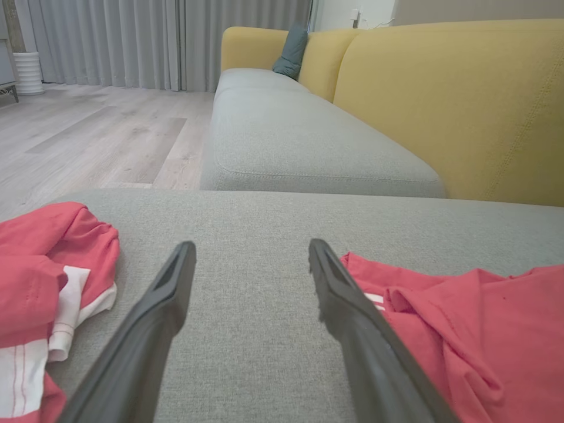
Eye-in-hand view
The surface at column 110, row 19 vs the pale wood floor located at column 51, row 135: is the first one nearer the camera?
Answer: Nope.
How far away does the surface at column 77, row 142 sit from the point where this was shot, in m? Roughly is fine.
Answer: Around 1.5m.
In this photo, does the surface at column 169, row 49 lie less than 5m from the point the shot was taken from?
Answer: Yep.
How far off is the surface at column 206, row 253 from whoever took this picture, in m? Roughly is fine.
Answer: It's roughly 0.3m from the lens.
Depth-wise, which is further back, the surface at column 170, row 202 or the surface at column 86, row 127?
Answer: Probably the surface at column 86, row 127.
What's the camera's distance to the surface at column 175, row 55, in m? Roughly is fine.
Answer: Estimated at 3.2m.
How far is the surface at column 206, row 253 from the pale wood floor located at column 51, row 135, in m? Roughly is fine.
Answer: Estimated: 2.0m.
